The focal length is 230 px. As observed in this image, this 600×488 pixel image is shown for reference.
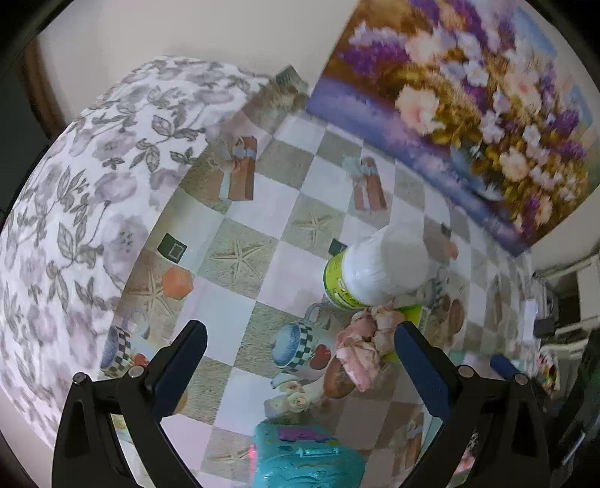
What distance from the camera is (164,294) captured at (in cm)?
18.3

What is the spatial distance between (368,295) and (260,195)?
0.512 feet

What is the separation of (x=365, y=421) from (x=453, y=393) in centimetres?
20.4

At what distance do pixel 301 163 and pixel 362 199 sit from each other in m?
0.09

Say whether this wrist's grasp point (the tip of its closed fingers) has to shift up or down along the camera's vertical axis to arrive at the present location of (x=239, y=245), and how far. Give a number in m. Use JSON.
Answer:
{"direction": "up", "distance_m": 0.047}

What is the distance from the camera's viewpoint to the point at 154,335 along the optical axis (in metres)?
0.17

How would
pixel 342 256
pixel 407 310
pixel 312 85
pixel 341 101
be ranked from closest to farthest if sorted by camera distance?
pixel 342 256
pixel 407 310
pixel 341 101
pixel 312 85

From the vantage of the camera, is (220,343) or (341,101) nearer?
(220,343)

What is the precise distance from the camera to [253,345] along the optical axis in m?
0.20

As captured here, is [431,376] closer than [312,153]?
Yes

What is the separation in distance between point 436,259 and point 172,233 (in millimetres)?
337

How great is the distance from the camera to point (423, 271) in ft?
0.49

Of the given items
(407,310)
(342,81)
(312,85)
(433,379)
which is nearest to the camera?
(433,379)

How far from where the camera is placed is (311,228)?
0.826 feet

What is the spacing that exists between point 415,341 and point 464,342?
291mm

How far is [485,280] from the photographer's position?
1.055 feet

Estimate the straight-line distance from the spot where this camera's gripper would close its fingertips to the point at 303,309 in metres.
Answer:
0.10

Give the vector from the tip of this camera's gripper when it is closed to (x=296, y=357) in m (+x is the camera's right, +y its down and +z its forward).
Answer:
(-0.002, 0.062, 0.078)

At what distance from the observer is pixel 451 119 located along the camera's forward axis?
243 mm

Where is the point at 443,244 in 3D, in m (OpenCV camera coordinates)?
(0.226, -0.021, 0.308)

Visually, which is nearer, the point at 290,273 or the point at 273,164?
the point at 290,273

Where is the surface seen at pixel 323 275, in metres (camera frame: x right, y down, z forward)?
(0.024, 0.017, 0.224)

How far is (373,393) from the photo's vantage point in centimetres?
21.6

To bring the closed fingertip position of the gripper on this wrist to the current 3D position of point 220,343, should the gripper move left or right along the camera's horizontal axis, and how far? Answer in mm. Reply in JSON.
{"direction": "left", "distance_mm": 71}

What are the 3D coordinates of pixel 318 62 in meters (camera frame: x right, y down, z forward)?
(0.034, -0.342, 0.293)

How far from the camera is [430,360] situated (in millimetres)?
74

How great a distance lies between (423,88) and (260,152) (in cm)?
25.1
